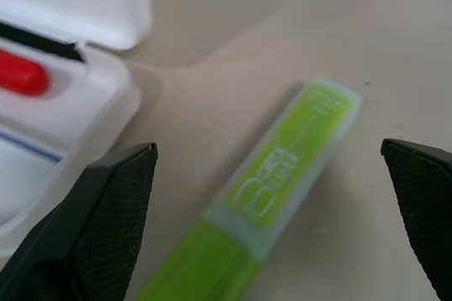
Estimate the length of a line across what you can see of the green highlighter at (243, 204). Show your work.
True size ≈ 2.7 cm
Edges: (223, 188), (280, 233)
Size in pixels = √((280 - 223)² + (233 - 188)²) = 73 px
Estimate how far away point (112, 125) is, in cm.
14.7
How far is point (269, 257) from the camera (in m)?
0.11
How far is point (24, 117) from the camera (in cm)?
15.1
